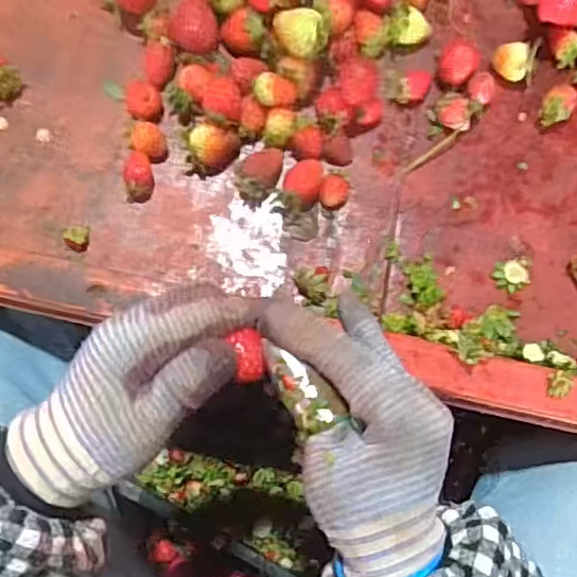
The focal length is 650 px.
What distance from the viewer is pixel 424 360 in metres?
0.41

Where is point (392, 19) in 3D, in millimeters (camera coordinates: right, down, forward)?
(70, -168, 467)

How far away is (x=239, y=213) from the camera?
450 millimetres

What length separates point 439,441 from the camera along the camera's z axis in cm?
26.9

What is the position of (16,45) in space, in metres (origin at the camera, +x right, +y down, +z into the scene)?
(-0.175, -0.150, 0.472)

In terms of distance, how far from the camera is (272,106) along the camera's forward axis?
1.464 feet

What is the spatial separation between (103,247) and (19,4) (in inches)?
6.74

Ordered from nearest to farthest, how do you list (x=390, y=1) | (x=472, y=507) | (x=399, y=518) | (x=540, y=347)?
1. (x=399, y=518)
2. (x=472, y=507)
3. (x=540, y=347)
4. (x=390, y=1)

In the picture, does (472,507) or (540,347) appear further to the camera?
(540,347)

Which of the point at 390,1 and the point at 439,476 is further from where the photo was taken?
the point at 390,1

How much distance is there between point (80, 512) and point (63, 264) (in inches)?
6.28

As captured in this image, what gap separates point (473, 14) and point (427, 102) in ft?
0.23

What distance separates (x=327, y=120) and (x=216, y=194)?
86mm

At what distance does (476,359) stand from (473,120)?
17.0 cm

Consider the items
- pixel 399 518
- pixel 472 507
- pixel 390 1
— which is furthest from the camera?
pixel 390 1

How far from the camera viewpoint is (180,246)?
44.3 centimetres

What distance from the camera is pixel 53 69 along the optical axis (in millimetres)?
471

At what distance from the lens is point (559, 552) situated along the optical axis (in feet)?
1.36

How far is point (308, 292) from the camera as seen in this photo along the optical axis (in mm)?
428

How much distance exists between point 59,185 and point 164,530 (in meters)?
0.52

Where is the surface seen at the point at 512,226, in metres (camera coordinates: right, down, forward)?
(0.154, -0.038, 0.455)

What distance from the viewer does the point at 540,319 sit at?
441mm

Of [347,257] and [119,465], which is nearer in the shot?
[119,465]
